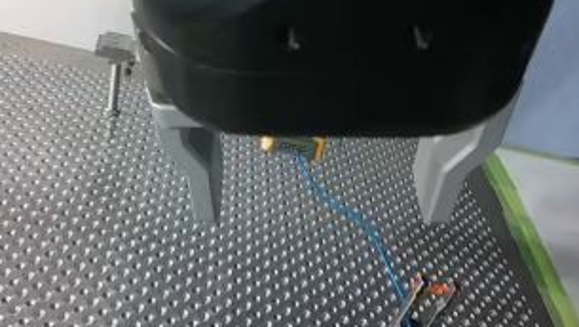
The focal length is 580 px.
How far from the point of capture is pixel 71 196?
0.610 meters

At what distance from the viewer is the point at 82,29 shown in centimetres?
119.0

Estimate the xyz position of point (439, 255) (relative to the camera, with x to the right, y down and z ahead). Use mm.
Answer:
(182, 112, 701)

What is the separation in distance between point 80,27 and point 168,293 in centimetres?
82.2

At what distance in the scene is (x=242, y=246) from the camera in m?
0.620

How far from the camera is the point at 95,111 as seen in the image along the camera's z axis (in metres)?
0.751

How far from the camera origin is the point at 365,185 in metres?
0.781

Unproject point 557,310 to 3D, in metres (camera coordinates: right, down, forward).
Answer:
(0.313, 0.172, 0.679)

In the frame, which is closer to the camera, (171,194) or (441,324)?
(441,324)

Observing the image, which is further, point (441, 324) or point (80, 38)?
point (80, 38)

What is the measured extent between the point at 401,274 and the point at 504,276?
142mm

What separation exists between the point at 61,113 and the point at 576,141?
88.7 cm

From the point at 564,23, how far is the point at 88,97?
3.292 feet

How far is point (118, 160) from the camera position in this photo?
681 mm

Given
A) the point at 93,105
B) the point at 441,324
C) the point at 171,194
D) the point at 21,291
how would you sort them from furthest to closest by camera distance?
the point at 93,105, the point at 171,194, the point at 441,324, the point at 21,291

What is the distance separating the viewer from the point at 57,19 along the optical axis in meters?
1.171

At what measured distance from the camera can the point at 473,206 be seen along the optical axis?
2.668 ft
